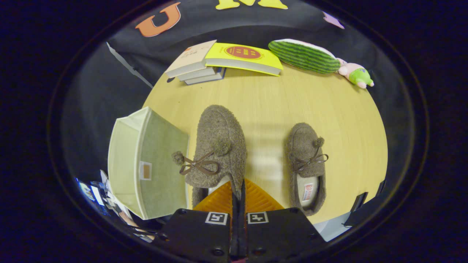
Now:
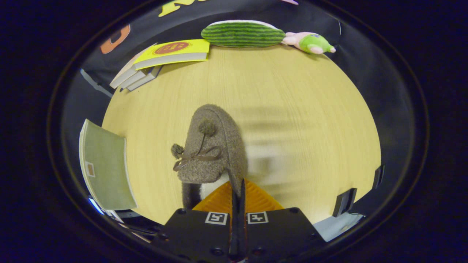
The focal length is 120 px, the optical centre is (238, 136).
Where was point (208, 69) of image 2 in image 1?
[280, 85]
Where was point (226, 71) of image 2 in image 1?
[300, 93]
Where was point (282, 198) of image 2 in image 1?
[329, 194]
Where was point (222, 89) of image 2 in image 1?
[300, 109]
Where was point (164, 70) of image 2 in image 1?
[232, 73]
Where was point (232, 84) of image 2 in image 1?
[306, 106]
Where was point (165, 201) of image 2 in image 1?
hidden
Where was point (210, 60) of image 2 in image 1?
[281, 77]
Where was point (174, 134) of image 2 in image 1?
[260, 141]
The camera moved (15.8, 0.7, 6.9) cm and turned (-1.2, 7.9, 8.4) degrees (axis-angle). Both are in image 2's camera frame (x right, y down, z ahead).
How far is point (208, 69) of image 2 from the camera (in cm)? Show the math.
Same point in image 1: (280, 85)
Lens distortion: too large to triangulate
Depth by eye ≈ 28.7 cm
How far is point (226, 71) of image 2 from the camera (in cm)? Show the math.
Same point in image 1: (300, 93)
Lens distortion: too large to triangulate
Depth by eye ≈ 27.5 cm
